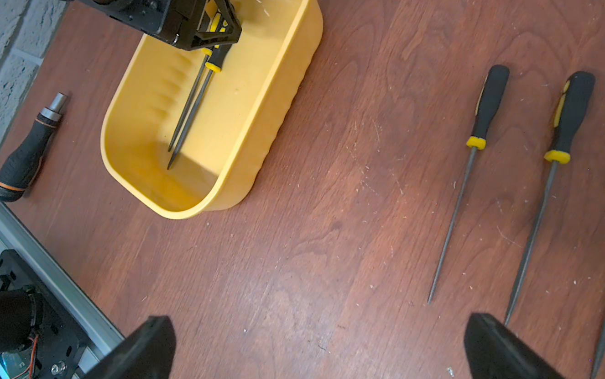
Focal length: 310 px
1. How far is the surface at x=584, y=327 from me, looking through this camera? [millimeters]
196
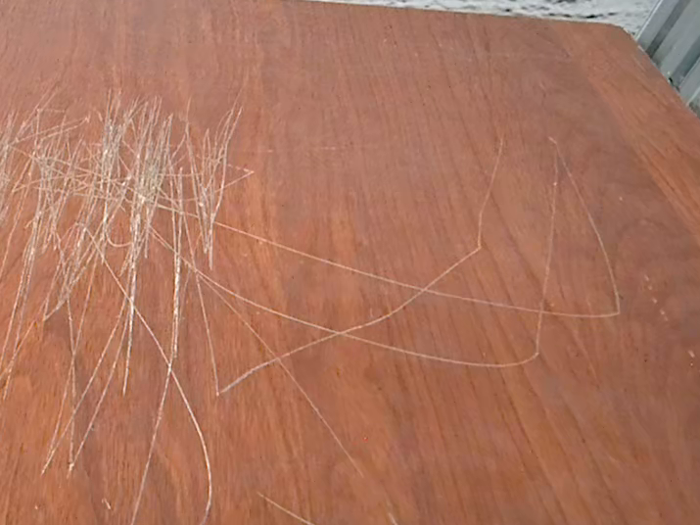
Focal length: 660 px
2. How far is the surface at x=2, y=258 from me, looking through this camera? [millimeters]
206
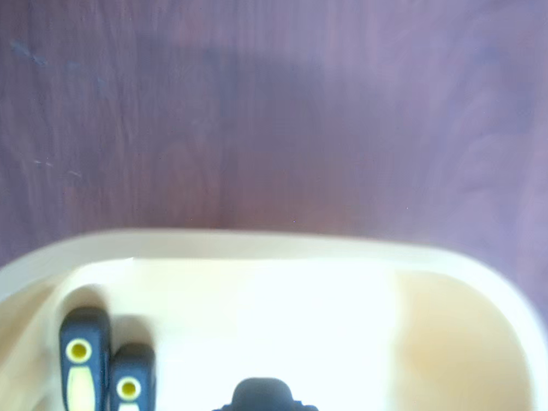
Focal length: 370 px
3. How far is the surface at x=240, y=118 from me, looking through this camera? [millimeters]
142
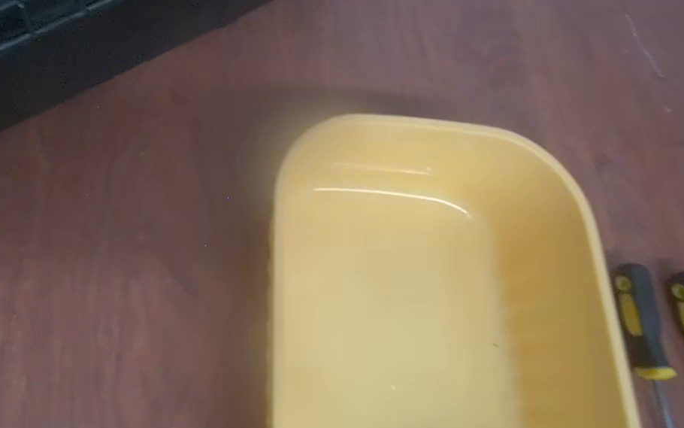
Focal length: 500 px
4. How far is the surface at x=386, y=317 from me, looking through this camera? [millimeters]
321
